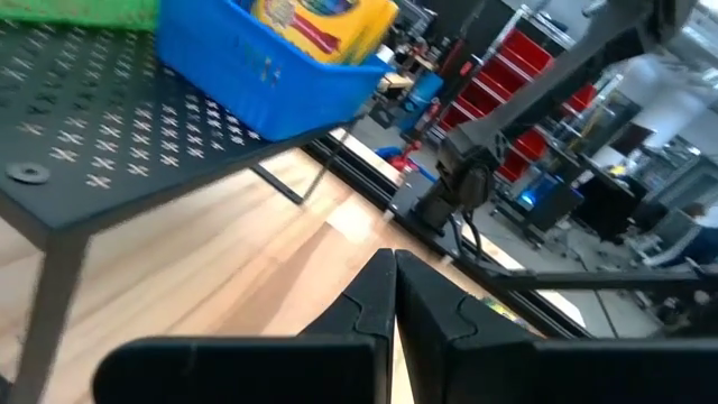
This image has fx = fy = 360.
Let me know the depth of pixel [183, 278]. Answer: approximately 10.8 inches
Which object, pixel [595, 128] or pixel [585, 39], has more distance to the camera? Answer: pixel [595, 128]
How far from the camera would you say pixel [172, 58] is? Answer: approximately 8.2 inches
